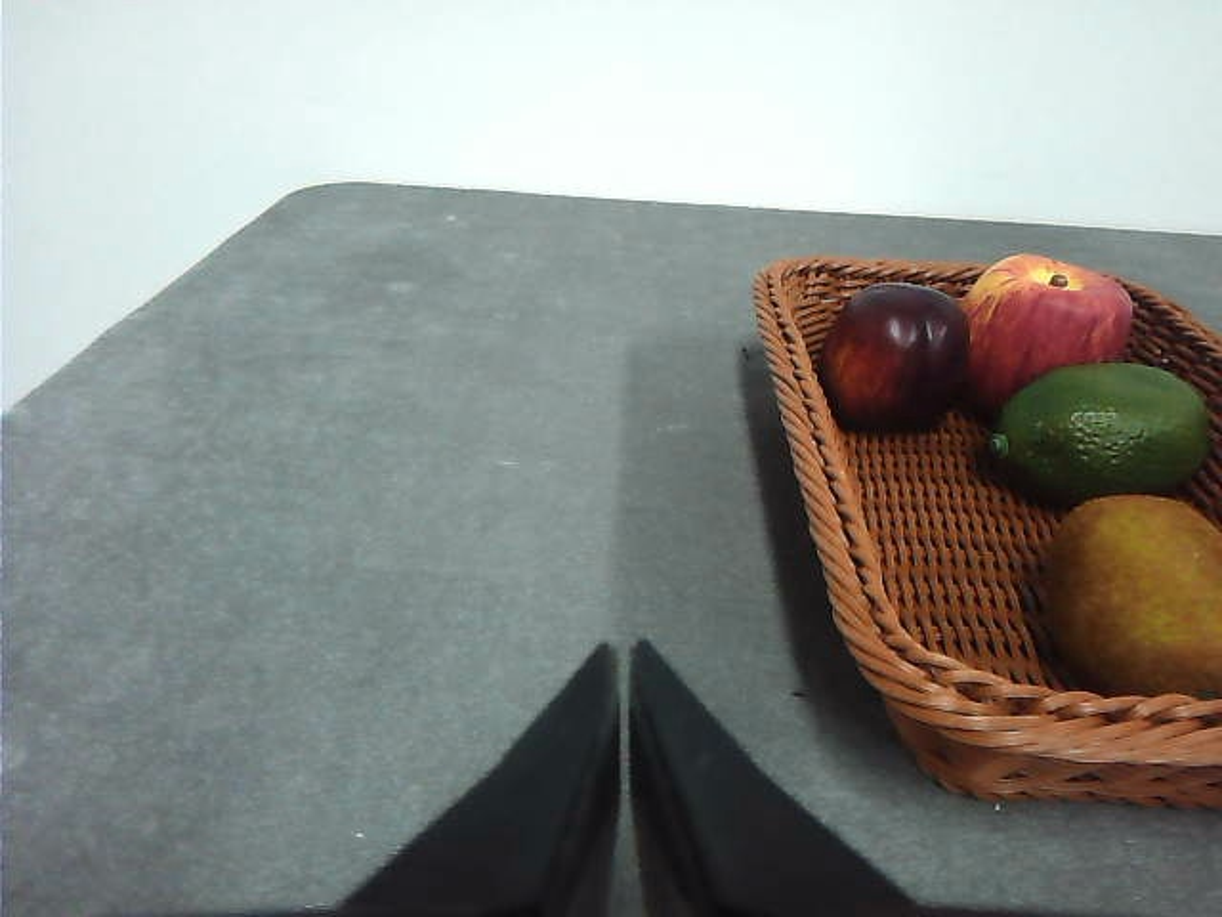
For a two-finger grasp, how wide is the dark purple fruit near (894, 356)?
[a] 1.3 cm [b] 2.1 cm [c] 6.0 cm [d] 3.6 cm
[c]
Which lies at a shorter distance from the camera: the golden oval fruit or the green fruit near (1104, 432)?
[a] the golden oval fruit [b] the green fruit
[a]
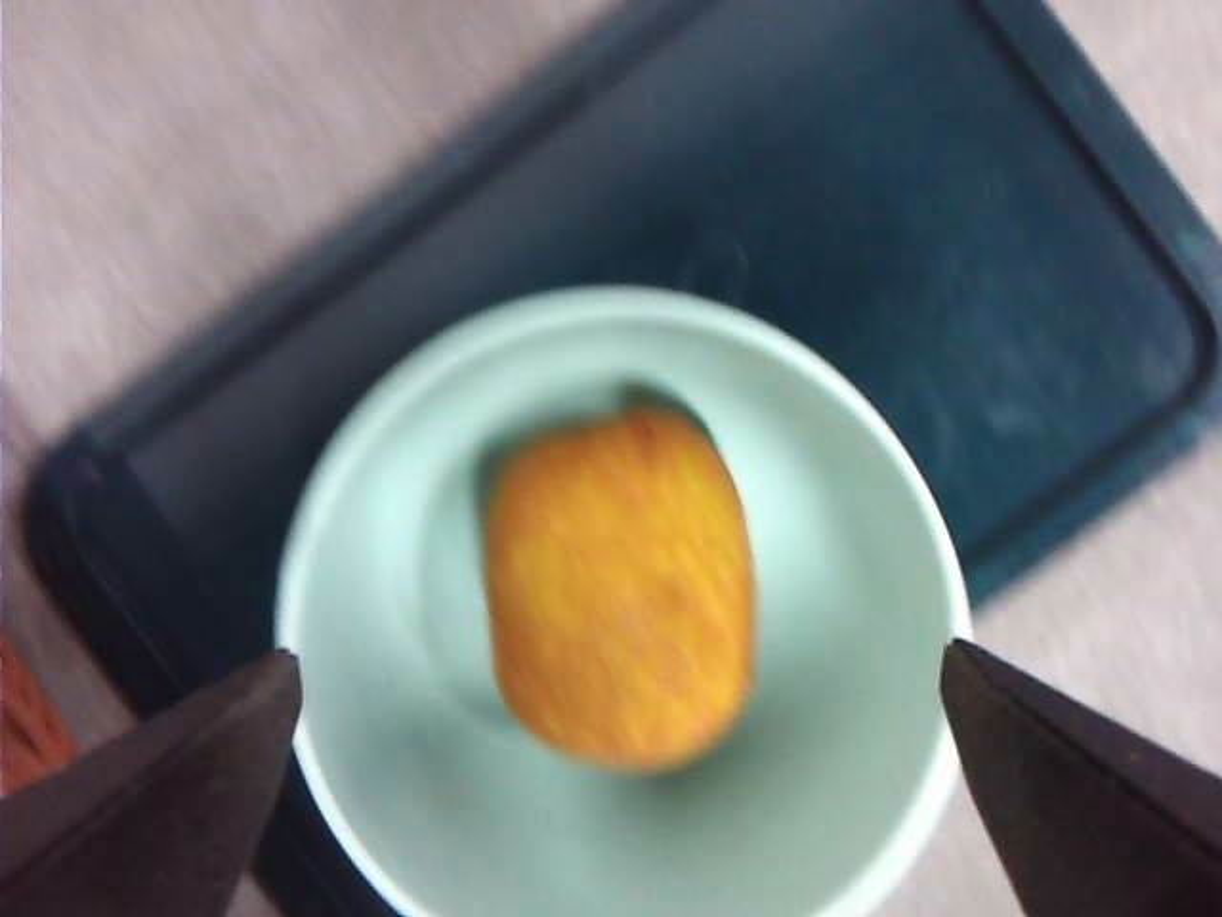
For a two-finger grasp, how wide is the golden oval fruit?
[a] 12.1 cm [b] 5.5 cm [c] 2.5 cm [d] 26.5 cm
[b]
